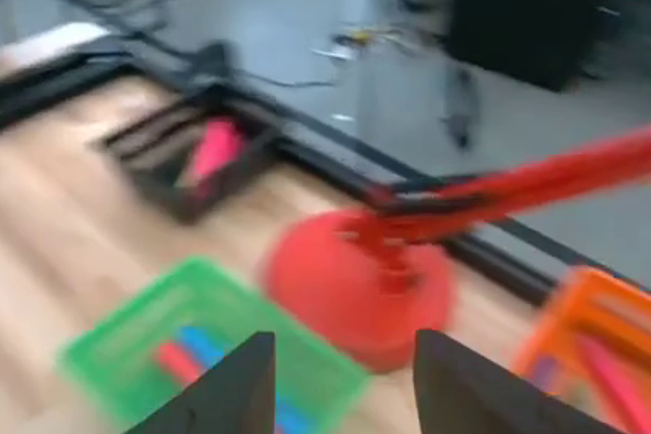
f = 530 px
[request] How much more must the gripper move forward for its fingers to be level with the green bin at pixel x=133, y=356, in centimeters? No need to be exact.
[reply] 22 cm.
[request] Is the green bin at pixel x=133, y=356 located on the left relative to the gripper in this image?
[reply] yes
